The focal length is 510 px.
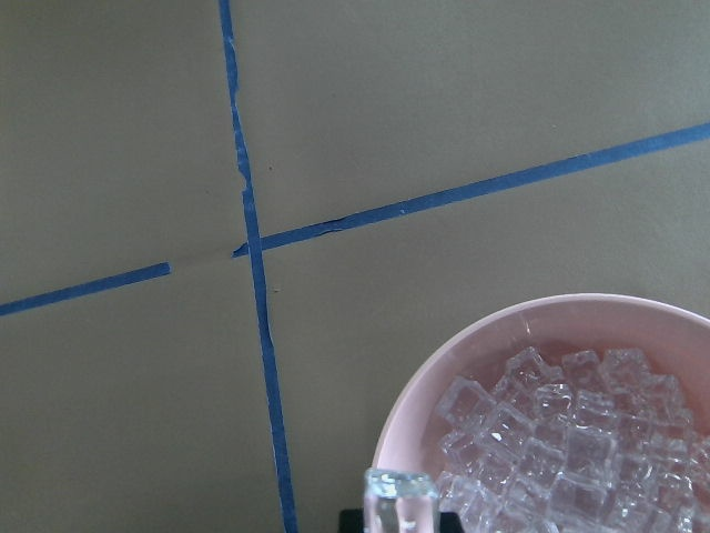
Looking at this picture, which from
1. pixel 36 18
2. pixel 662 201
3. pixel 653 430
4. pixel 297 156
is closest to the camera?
pixel 653 430

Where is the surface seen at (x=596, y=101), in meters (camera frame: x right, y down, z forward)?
(0.163, -0.111, 0.348)

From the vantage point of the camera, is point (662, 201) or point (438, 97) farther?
point (438, 97)

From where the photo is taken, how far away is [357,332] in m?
0.36

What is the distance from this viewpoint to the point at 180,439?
37.2 cm

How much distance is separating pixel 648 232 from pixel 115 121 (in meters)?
0.42

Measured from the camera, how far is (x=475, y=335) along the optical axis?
0.24 metres

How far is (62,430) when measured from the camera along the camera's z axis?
0.40 m

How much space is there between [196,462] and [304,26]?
1.134 feet

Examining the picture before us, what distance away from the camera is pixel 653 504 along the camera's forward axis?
0.831ft

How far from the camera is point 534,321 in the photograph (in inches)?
9.99

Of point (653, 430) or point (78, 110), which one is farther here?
point (78, 110)

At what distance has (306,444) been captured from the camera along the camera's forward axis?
0.35 m

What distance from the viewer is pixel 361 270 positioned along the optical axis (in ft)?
1.20

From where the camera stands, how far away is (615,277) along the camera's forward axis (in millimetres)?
324

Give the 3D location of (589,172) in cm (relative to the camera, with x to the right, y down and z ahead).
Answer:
(15.5, -6.1, 34.1)

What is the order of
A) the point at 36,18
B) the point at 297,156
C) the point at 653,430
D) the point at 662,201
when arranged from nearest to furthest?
the point at 653,430
the point at 662,201
the point at 297,156
the point at 36,18

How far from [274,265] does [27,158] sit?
26.6 cm

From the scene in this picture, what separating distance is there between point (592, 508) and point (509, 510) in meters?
0.04

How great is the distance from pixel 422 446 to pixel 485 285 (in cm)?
11.5

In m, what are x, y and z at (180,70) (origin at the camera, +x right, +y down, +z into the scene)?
(-0.150, -0.166, 0.437)

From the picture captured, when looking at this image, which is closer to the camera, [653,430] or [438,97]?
[653,430]

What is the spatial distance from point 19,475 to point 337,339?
277 mm
